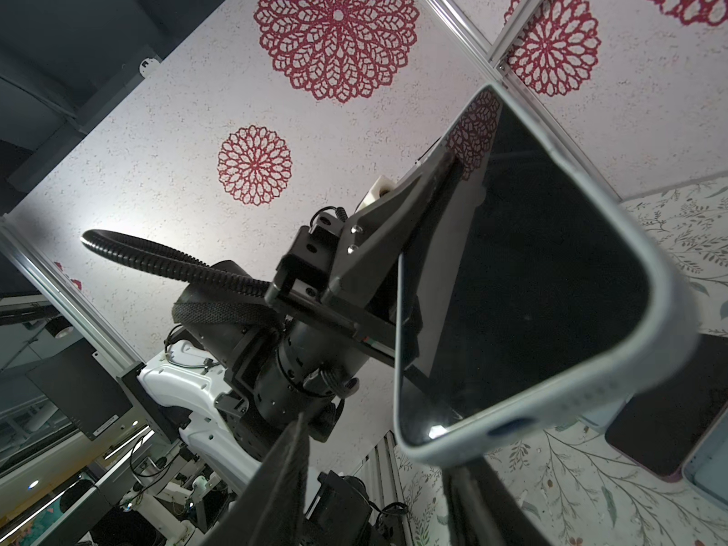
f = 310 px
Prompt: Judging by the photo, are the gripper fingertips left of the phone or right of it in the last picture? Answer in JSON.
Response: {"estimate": "left"}

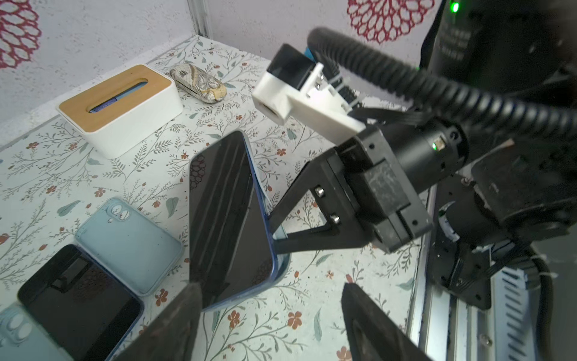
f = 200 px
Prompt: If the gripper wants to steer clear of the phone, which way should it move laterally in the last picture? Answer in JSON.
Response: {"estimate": "right"}

